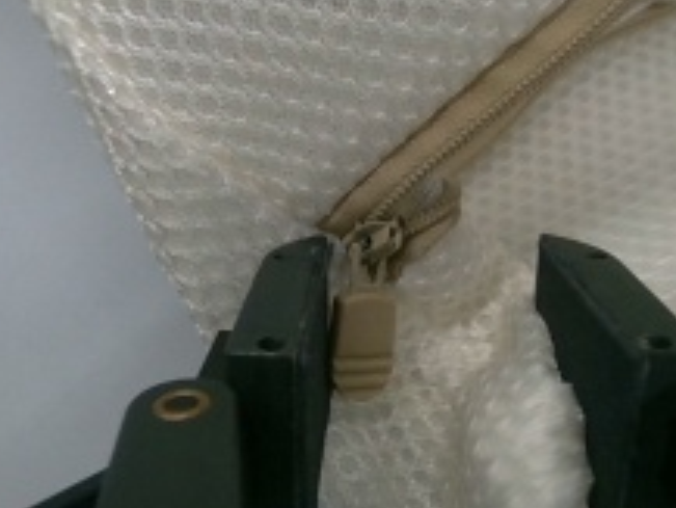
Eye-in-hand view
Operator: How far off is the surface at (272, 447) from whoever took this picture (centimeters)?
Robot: The surface at (272, 447) sits about 7.2 cm away.
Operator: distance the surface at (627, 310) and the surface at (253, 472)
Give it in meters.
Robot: I get 0.045 m.
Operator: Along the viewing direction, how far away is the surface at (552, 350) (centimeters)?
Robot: The camera is 8.9 cm from the surface at (552, 350).
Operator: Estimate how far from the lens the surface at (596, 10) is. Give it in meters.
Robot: It's 0.106 m away.
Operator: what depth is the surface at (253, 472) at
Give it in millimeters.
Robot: I'd say 73 mm.
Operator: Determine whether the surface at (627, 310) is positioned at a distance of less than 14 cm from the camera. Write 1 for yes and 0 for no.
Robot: 1
